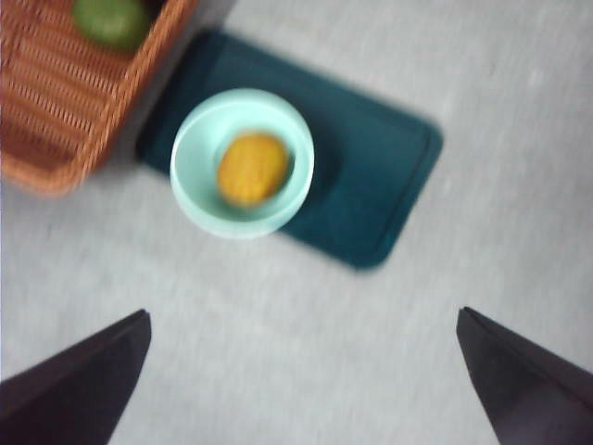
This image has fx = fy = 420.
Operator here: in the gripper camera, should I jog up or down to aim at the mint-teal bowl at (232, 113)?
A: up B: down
A: up
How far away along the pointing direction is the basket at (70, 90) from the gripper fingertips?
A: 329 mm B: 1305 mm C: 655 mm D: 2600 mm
A: 329 mm
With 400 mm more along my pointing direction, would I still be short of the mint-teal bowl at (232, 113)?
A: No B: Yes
A: No
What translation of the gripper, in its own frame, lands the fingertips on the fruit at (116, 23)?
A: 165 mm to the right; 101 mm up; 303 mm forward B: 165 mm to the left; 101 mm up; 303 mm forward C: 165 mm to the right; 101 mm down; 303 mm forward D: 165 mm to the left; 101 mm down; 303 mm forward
B: 165 mm to the left; 101 mm up; 303 mm forward
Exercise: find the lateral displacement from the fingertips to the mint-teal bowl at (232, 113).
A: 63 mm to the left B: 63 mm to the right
A: 63 mm to the left
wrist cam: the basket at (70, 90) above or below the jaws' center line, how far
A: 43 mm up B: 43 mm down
A: 43 mm up
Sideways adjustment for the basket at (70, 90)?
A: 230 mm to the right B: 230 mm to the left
B: 230 mm to the left
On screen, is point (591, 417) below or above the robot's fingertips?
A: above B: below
B: below
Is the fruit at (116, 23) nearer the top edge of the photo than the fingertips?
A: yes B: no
A: yes
